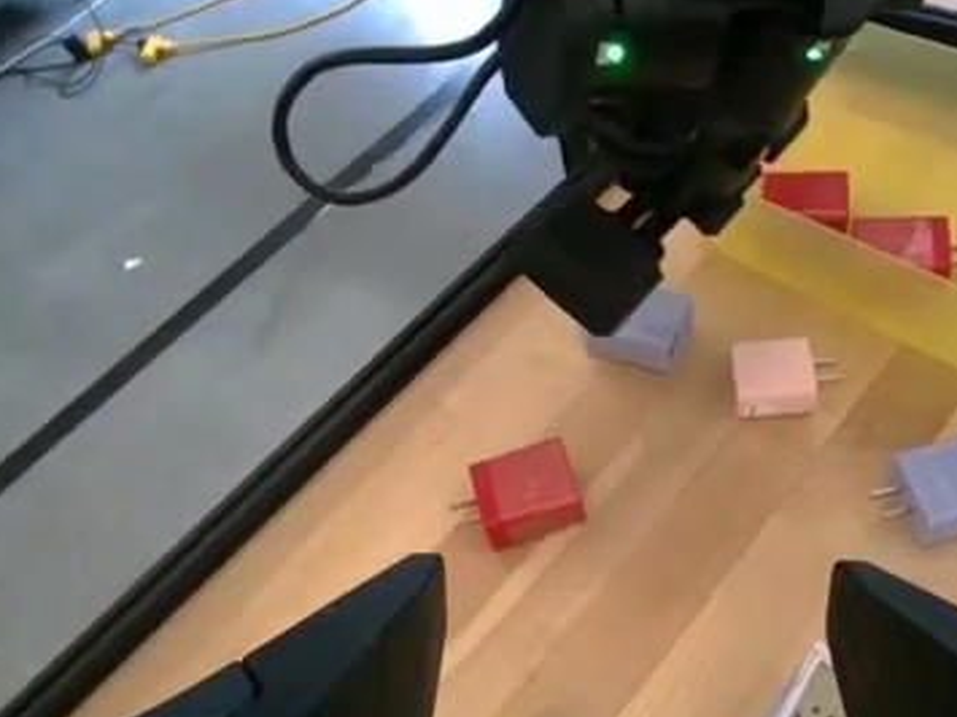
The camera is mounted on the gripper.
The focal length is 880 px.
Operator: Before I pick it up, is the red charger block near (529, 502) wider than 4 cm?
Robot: yes
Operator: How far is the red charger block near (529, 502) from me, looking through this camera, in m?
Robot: 0.468 m from the camera.
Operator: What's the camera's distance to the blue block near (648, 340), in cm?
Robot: 51.9 cm, roughly.
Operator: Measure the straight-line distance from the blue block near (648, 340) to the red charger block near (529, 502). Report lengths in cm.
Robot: Looks like 12.6 cm.
